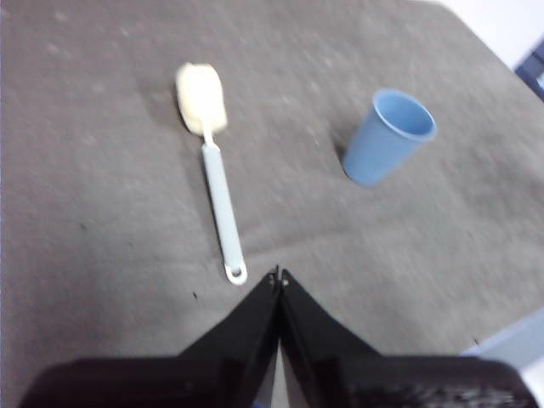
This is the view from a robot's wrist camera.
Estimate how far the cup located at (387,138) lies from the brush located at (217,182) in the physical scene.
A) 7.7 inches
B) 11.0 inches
A
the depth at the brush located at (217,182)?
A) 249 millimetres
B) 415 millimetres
B
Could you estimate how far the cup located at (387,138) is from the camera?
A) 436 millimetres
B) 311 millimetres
A
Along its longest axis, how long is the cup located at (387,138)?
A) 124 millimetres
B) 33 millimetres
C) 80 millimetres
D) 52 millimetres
A
